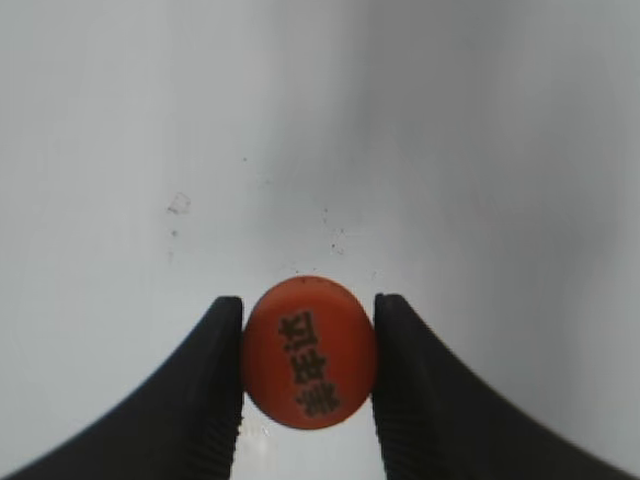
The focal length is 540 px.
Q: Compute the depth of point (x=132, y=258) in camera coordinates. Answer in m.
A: 0.177 meters
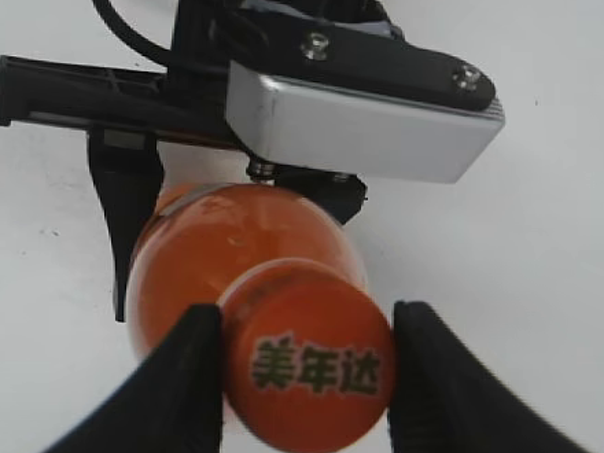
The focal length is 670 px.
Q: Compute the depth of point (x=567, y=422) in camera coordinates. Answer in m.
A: 0.403 meters
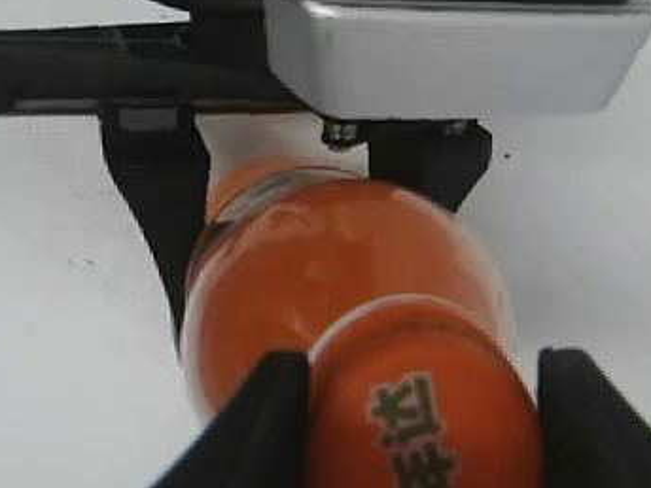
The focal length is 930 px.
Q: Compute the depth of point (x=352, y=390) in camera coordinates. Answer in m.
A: 0.105 meters
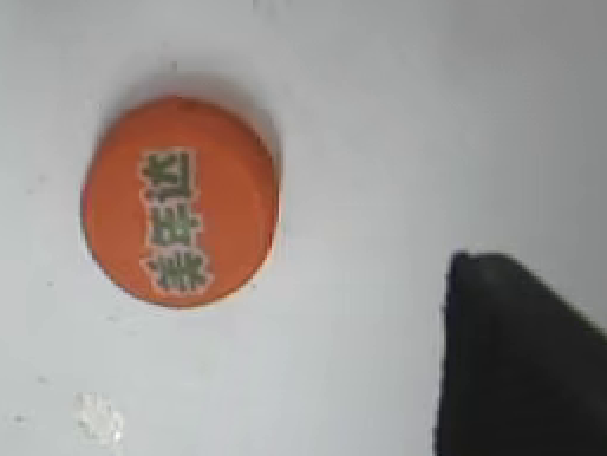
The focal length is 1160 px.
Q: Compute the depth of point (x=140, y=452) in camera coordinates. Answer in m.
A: 0.188 meters
